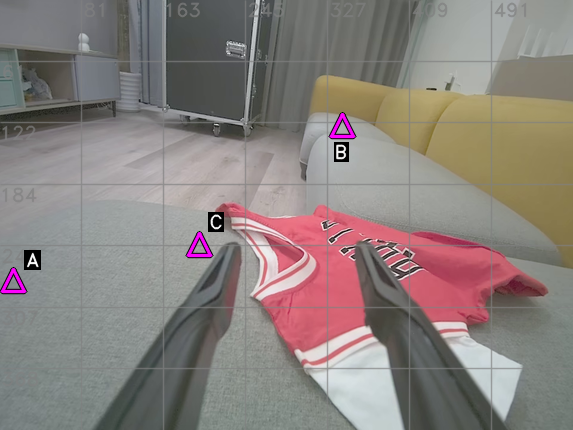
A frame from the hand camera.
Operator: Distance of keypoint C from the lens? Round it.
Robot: 34 centimeters.
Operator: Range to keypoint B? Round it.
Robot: 196 centimeters.
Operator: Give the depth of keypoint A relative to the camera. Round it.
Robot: 25 centimeters.
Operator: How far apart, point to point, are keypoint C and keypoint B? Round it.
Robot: 180 centimeters.
